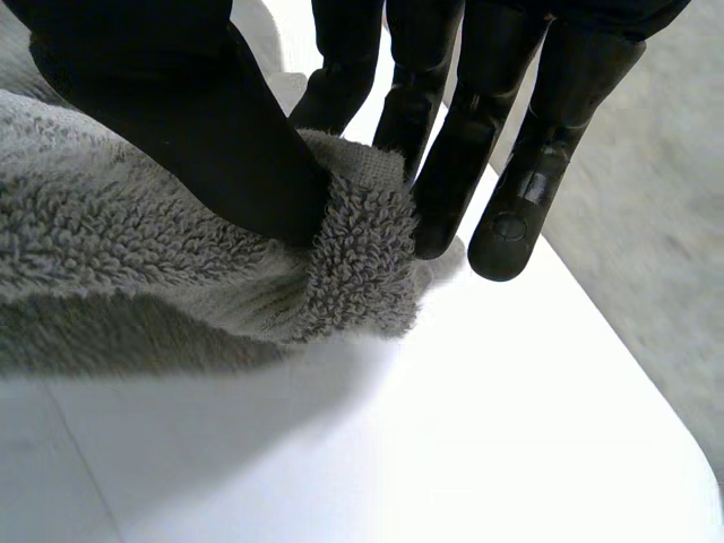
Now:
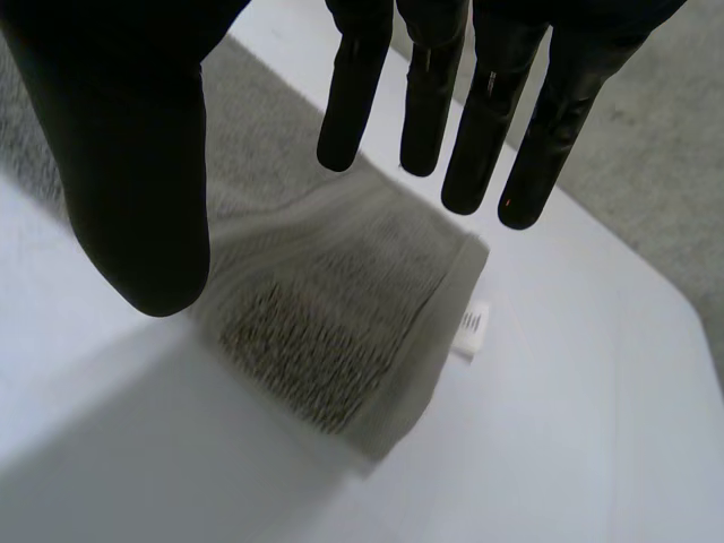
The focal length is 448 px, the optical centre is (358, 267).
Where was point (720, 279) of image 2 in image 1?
out of view
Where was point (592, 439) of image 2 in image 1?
out of view
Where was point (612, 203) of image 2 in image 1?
[646, 333]
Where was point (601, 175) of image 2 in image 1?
[641, 301]
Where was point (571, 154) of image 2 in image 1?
[614, 271]
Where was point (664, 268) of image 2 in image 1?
[689, 418]
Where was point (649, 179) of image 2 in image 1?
[694, 320]
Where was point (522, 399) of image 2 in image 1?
out of view
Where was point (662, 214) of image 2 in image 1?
[699, 360]
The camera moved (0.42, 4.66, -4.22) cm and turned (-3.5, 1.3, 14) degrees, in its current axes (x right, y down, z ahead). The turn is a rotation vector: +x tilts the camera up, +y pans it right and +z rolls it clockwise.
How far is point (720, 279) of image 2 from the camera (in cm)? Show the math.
Same point in image 1: out of view, so can't triangulate
Depth ≈ 55.2 cm
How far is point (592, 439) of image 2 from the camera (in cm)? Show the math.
Same point in image 1: out of view, so can't triangulate
Depth ≈ 26.2 cm
